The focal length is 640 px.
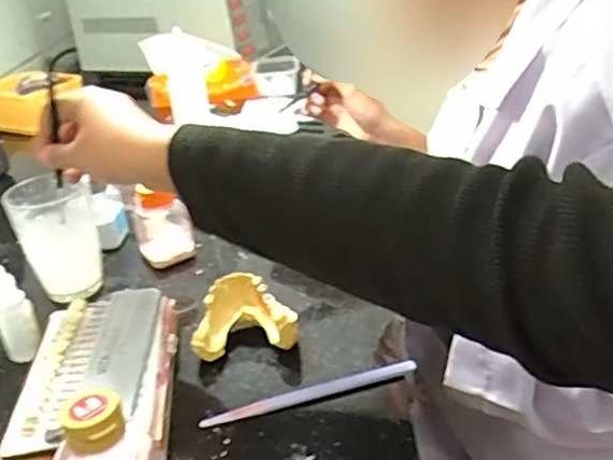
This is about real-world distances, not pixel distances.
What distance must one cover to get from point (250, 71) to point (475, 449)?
0.68m

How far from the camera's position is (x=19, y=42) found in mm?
1373

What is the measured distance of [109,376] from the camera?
391 mm

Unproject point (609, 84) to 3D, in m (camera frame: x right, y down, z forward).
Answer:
(0.191, -0.092, 0.417)

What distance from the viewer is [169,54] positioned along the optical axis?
0.99 meters

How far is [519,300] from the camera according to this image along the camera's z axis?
0.945 feet

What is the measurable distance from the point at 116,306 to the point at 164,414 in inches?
4.42

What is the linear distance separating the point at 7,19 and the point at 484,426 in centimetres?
125.6

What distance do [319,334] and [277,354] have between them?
36mm

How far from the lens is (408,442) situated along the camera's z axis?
36.5 cm

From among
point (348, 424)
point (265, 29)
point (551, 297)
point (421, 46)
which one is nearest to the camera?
point (551, 297)

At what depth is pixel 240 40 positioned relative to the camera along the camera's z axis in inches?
45.58

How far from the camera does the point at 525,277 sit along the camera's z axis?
0.28 meters

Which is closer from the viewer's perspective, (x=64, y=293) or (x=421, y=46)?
(x=64, y=293)

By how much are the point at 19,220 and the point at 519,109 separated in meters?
0.40

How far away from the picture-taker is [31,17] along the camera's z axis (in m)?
1.32

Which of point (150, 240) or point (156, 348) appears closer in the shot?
point (156, 348)

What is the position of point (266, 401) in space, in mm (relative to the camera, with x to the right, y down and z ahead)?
(-25, 107, 401)

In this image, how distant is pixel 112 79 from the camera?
1.25 metres

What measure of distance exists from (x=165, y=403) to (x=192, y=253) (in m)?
0.20

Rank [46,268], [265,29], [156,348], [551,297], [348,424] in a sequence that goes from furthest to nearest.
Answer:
[265,29] → [46,268] → [156,348] → [348,424] → [551,297]

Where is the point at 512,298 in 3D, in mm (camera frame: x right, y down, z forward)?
(92, 31, 291)

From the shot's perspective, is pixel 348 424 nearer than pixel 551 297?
No
